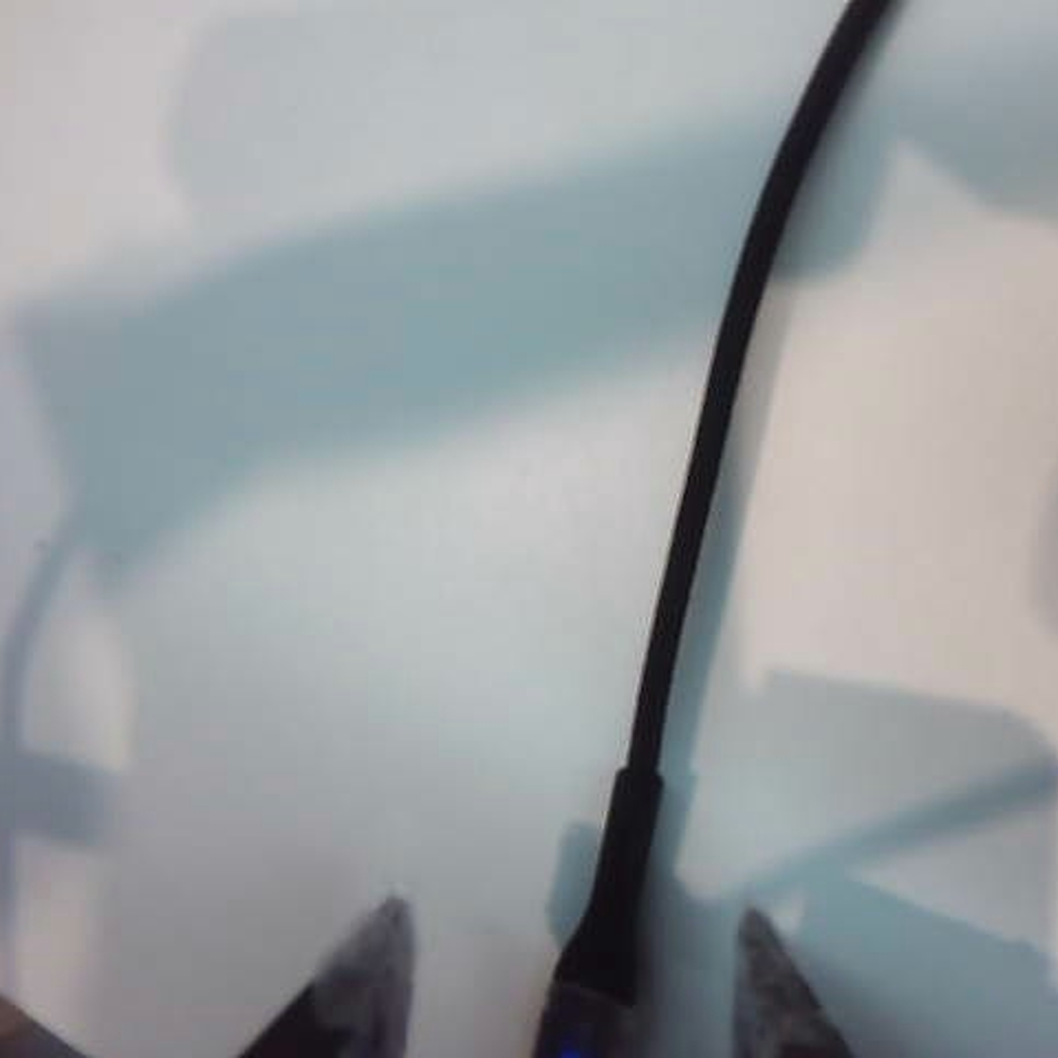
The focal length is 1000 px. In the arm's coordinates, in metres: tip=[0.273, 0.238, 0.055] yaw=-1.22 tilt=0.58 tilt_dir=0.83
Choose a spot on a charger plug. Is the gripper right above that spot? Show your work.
Charger plug: at (585, 1001)
Where the gripper would land: (638, 841)
Error right in the picture ≈ -0.006 m
Error up in the picture ≈ -0.018 m
Picture right, in the arm's axes = (cos(yaw), sin(yaw)) = (cos(-1.22), sin(-1.22)) = (0.344, -0.939)
Picture up, in the arm's axes = (-sin(yaw), cos(yaw)) = (0.939, 0.344)
Move = error right × picture right + error up × picture up = -0.006 × (0.344, -0.939) + (-0.018) × (0.939, 0.344) = (-0.019, -0.001) m
New position = tip + move = (0.273, 0.238) + (-0.019, -0.001) = (0.254, 0.237) m
Distance to move = √((-0.019)² + (-0.001)²) = 0.019 m
Lined up (within 0.02 m)? 0.019 < 0.02, so yes
